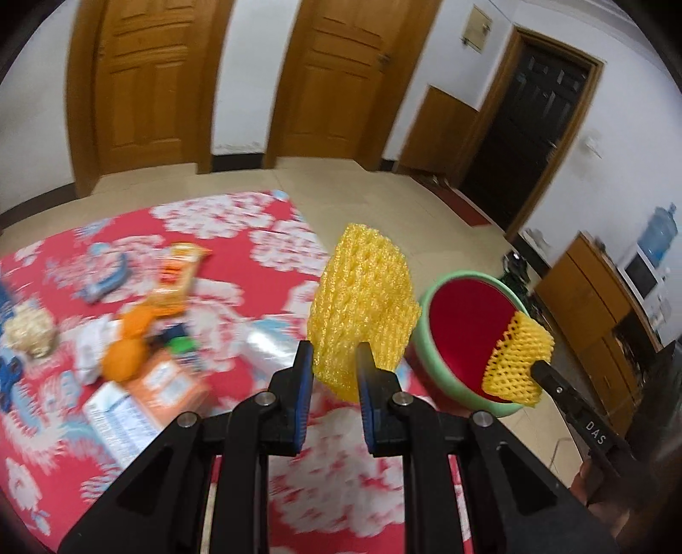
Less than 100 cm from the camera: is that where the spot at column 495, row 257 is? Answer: no
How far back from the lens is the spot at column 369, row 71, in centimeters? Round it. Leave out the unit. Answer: 151
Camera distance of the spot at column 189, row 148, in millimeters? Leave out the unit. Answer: 1403
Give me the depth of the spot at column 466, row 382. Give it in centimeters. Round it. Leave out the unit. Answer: 51
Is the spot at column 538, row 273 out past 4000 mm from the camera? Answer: no
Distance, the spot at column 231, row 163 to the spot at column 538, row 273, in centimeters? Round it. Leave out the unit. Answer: 253
